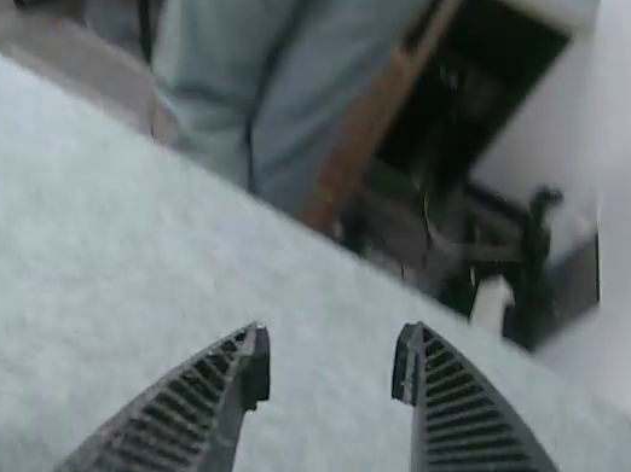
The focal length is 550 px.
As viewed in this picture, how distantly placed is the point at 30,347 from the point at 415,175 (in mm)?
1436

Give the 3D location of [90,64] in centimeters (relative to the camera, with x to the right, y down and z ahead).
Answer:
(-61.7, -47.0, 150.6)

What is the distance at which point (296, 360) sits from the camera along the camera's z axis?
437 mm

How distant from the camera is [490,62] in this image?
4.459 ft

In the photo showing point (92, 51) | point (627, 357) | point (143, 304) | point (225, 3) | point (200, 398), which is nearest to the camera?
point (200, 398)

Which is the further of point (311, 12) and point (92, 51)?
point (92, 51)

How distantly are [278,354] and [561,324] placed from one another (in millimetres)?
867

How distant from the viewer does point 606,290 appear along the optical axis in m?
1.02

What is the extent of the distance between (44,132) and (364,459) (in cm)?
38.7

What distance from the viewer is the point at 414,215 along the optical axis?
1.62m

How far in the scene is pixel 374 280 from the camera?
0.51 meters

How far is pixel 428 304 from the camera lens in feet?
1.69

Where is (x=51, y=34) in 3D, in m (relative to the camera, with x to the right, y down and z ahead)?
(-0.733, -0.560, 1.526)

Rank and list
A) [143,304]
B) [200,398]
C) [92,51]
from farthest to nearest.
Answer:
[92,51], [143,304], [200,398]

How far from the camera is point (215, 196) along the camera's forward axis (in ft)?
1.67

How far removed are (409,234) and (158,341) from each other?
122.4cm

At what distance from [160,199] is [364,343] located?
8.62 inches

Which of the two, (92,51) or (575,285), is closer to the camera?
(575,285)

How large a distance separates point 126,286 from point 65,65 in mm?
1275

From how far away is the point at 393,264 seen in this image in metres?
1.49

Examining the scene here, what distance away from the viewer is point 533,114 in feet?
4.76

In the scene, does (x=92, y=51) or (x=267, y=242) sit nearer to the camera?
(x=267, y=242)

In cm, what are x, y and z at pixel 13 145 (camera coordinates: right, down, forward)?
(-25.8, -7.8, 46.9)
